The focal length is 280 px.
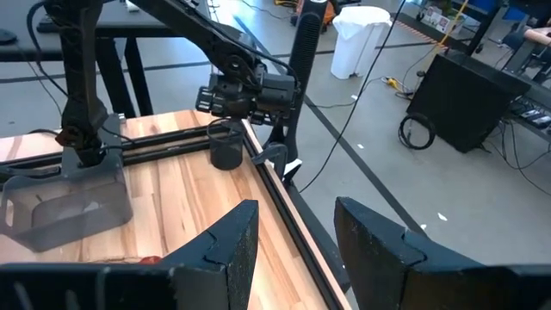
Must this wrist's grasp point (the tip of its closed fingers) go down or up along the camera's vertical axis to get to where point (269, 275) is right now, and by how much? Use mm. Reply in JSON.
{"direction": "down", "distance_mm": 206}

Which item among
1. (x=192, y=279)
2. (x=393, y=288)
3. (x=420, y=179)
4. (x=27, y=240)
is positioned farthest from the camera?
(x=420, y=179)

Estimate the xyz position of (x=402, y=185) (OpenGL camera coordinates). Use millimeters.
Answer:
(863, -190, -1872)

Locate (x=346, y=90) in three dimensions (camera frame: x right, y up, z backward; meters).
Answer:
(0.710, 0.644, -2.724)

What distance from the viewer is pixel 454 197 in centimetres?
184.6

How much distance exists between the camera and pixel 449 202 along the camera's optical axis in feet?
5.937

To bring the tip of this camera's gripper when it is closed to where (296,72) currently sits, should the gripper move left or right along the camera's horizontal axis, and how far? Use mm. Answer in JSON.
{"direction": "right", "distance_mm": 122}

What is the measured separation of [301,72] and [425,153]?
1.226m

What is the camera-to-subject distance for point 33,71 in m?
2.410

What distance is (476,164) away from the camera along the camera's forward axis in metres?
2.111

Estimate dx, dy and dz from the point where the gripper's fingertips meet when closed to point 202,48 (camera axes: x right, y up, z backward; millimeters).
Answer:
(-121, 188, -327)

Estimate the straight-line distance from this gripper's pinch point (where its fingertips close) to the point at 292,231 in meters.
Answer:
0.506

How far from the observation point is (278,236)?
593 millimetres

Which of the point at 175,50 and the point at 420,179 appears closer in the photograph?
the point at 420,179

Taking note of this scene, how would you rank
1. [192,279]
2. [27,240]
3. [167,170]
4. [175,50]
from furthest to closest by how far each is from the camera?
[175,50], [167,170], [27,240], [192,279]

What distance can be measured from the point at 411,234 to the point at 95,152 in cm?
68.1

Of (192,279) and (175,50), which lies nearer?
(192,279)

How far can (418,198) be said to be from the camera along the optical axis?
1.805 meters

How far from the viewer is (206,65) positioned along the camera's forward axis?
9.059ft

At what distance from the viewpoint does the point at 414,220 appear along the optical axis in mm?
1676

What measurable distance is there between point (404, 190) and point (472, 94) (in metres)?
0.880

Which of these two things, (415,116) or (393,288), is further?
(415,116)

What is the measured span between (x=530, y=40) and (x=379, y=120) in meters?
1.107

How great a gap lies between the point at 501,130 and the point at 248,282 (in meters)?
3.154

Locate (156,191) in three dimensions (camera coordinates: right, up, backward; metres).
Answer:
(-0.266, -0.078, -0.636)

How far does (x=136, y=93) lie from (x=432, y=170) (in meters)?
2.036

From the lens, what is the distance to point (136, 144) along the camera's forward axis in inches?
27.97
